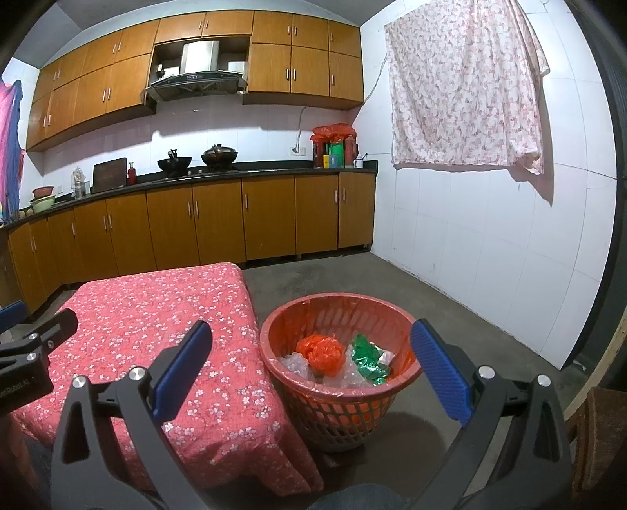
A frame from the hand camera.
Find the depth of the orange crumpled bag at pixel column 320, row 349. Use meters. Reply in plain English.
0.38 metres.

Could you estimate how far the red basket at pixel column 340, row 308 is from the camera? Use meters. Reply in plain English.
I'd say 0.51 metres.

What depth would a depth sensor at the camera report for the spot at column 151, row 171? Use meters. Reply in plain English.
Somewhere near 1.80 metres.

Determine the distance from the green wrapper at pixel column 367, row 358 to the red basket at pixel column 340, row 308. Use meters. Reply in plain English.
Just about 0.15 metres.

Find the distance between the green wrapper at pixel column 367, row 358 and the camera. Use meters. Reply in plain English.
Somewhere near 0.37 metres.

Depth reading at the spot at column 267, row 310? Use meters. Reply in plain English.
The camera is 1.36 metres from the spot at column 267, row 310.

